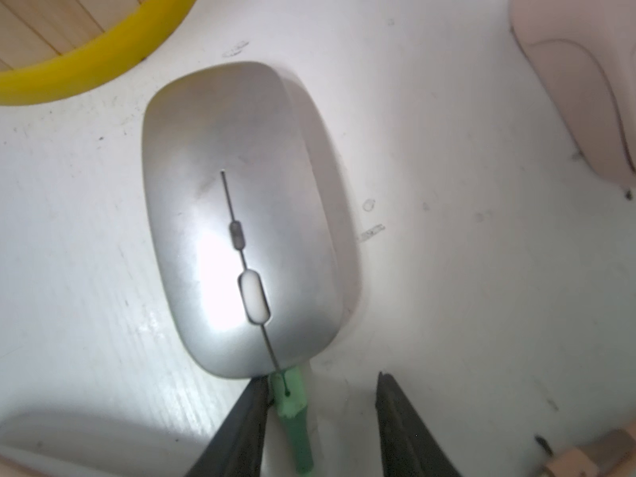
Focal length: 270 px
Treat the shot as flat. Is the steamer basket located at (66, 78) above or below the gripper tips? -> above
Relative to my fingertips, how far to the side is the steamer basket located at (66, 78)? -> 4.1 in to the left
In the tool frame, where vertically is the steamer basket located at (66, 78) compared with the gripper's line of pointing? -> 3.6 in up
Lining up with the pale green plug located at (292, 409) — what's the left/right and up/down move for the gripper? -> 0.4 in to the left, then 0.0 in down
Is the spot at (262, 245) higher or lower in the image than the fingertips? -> higher
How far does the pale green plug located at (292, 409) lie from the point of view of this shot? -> 3.5 in
